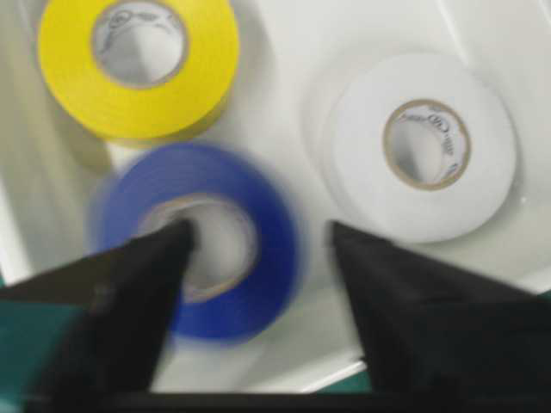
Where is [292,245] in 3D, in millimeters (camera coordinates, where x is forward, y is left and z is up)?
(192, -7, -11)

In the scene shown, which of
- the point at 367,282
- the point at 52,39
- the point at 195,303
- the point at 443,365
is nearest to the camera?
the point at 443,365

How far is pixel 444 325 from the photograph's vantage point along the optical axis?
0.269 ft

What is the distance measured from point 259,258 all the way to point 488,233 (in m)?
0.109

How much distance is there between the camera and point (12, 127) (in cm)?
19.9

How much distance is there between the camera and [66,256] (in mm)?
205

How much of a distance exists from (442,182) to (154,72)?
125mm

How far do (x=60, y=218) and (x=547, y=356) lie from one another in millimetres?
179

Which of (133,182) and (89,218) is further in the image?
(89,218)

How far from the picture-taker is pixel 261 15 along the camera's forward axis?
0.242 metres

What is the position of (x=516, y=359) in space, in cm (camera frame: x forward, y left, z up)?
(7.9, -3.4, -2.0)

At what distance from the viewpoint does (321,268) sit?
22.9cm

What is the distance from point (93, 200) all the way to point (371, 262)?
5.52 inches

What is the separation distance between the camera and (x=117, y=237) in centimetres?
18.9

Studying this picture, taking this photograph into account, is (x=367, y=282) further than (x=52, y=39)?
No

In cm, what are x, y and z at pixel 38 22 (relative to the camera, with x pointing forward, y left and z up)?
(23.0, 9.6, 7.9)

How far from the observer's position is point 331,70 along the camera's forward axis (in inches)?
9.52

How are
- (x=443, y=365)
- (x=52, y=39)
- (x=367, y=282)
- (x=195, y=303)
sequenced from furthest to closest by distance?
1. (x=52, y=39)
2. (x=195, y=303)
3. (x=367, y=282)
4. (x=443, y=365)

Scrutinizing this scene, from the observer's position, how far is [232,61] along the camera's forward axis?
0.217 metres

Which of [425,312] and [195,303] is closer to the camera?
[425,312]

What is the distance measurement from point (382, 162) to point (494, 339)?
0.475 feet

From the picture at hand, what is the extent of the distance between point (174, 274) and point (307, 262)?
4.07 inches

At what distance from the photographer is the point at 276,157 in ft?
0.766
